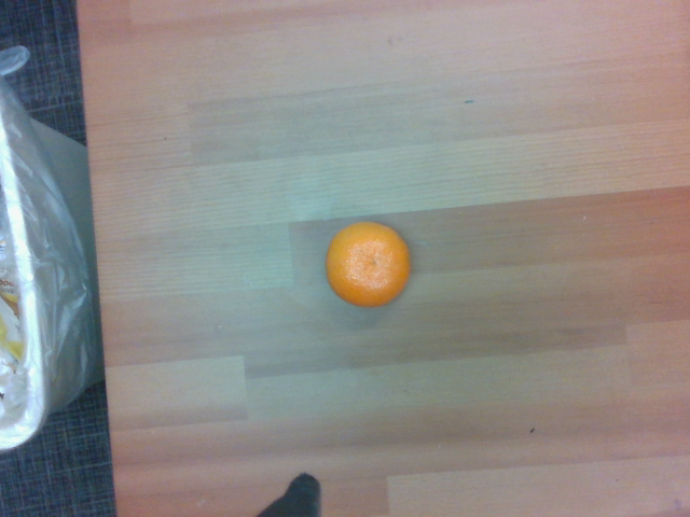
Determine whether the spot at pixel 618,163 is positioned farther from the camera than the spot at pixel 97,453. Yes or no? No.
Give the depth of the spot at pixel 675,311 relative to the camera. I'd say 39.3 cm.
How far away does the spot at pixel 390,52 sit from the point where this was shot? The spot at pixel 390,52 sits about 40.4 cm away.
